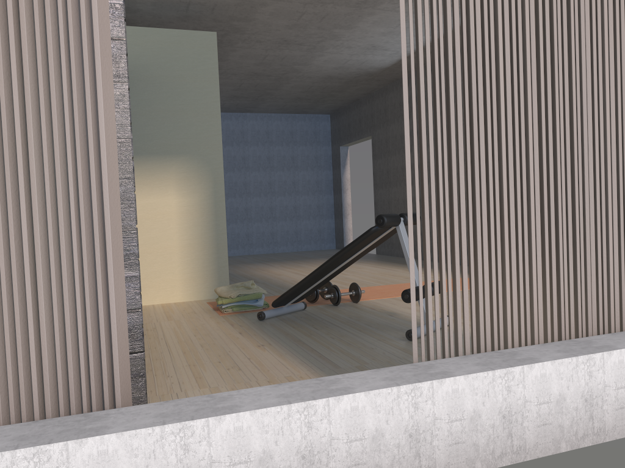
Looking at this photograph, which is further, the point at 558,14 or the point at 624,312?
the point at 624,312

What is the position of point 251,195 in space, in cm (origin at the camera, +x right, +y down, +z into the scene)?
(-119, -75, 1060)

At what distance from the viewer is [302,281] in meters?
3.77

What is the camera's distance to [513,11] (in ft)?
6.34

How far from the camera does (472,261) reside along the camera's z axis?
1.90 m

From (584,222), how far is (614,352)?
0.51 m

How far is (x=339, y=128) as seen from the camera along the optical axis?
10.7 m

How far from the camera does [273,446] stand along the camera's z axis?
146 cm

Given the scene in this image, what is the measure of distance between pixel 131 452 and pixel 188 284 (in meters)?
3.79

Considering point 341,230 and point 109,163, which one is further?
point 341,230

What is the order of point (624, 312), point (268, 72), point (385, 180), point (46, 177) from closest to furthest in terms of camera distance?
point (46, 177), point (624, 312), point (268, 72), point (385, 180)

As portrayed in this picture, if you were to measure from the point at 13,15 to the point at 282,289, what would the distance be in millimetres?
4355

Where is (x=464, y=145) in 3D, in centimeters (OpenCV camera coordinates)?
(192, -112, 685)

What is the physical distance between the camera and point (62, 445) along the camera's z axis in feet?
4.21

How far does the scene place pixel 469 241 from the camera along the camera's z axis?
1925 mm

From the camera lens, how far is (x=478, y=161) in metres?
1.89

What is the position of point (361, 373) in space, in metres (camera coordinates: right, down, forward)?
(0.15, 0.44, 1.71)

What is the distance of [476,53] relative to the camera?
6.26 ft

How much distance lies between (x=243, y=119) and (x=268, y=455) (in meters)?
9.56

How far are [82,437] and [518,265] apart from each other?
4.98 ft

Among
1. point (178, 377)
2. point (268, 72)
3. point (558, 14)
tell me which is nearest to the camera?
point (558, 14)

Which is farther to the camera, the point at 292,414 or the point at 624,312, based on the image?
the point at 624,312

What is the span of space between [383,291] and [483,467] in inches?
135
